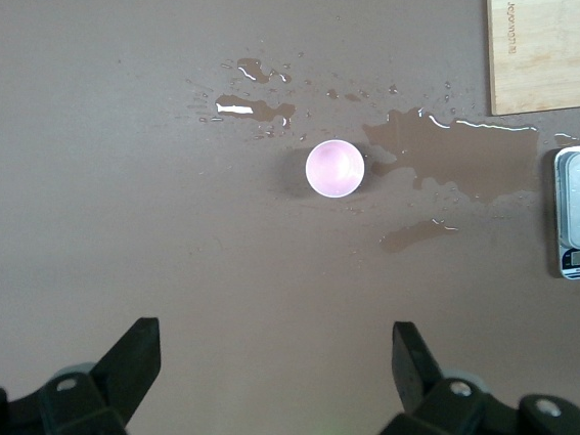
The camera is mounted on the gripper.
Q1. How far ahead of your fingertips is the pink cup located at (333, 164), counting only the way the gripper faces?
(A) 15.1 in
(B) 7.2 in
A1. (A) 15.1 in

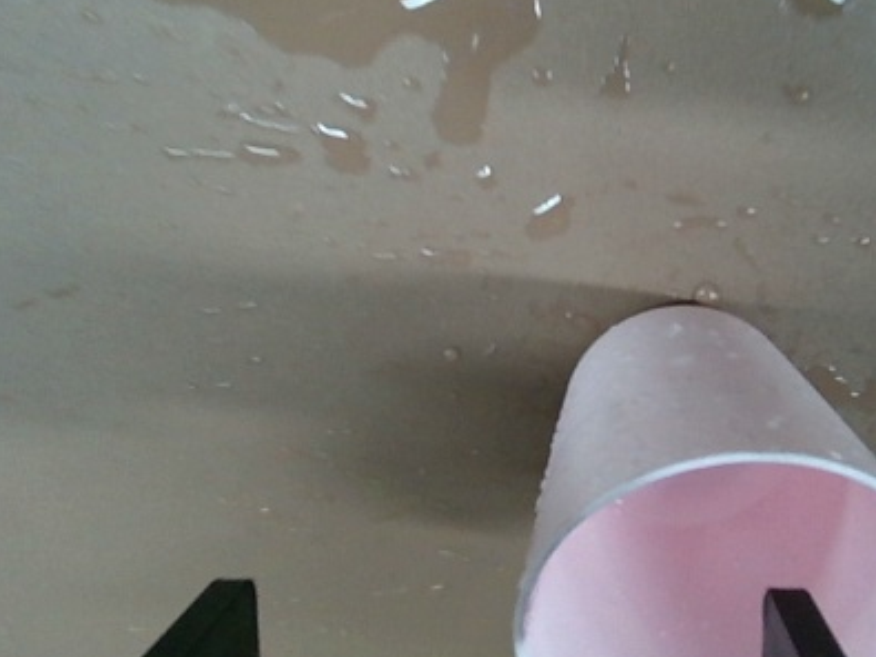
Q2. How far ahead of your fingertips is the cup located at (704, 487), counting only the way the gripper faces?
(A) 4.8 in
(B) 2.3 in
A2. (B) 2.3 in

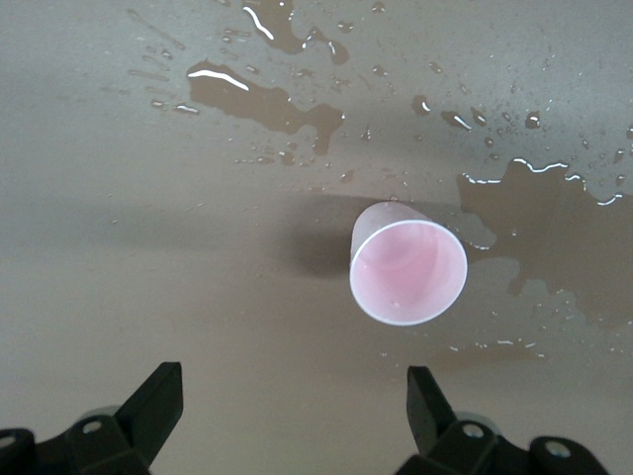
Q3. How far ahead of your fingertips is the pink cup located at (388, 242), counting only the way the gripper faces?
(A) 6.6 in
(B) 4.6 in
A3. (A) 6.6 in

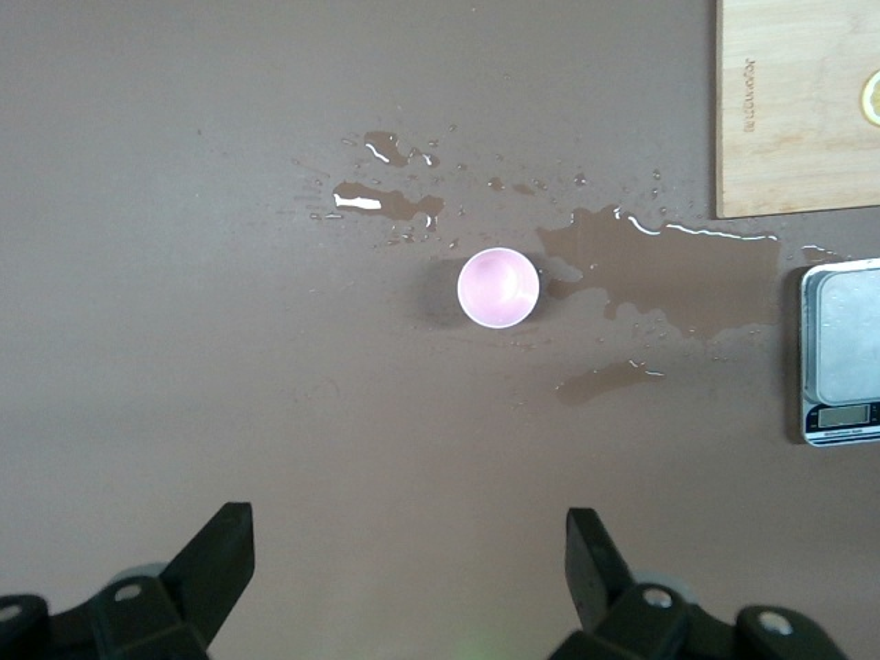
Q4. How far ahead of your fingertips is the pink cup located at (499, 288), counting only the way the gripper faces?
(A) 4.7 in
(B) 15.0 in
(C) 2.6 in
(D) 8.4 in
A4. (B) 15.0 in

